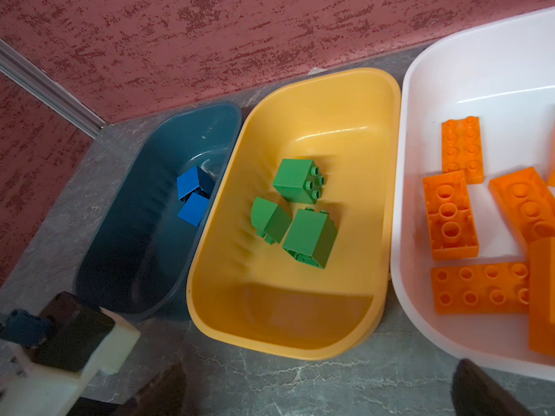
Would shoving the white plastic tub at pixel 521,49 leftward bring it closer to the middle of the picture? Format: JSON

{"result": "yes"}

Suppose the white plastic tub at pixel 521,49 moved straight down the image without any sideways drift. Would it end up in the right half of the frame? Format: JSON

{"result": "yes"}

